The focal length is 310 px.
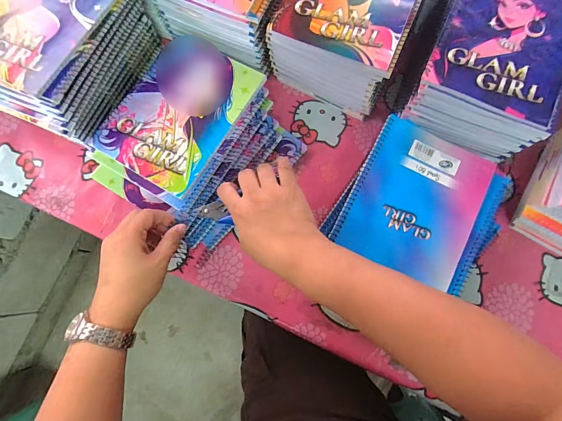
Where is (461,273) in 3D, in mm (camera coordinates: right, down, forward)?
(215, 75, 364)

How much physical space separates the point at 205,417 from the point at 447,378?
1.038 m

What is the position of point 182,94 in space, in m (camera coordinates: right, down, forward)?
(-0.129, -0.153, 0.420)

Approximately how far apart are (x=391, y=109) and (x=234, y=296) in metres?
0.358

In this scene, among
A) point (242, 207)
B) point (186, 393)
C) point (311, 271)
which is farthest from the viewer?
point (186, 393)

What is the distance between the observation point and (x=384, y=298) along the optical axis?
270 mm

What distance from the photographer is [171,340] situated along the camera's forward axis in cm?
109.2

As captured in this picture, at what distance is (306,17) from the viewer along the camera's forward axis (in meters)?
0.373

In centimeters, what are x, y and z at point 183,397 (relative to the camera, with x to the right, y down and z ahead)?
(-31.5, 61.1, 105.4)

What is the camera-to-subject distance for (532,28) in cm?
35.4

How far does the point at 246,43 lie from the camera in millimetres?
419

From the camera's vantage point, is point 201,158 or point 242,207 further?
point 201,158

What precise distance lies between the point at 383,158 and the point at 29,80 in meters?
0.425

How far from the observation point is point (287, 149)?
1.496ft

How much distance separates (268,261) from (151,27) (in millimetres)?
394

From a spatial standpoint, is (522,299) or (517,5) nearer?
(517,5)

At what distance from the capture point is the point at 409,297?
0.267 m

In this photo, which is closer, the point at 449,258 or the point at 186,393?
the point at 449,258

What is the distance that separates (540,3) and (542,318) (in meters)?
0.398

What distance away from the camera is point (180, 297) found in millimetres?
1124

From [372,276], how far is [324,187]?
18.9 cm

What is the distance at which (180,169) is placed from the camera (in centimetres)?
39.9

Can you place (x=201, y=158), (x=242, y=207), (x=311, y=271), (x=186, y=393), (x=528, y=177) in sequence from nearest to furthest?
(x=311, y=271) → (x=242, y=207) → (x=201, y=158) → (x=528, y=177) → (x=186, y=393)
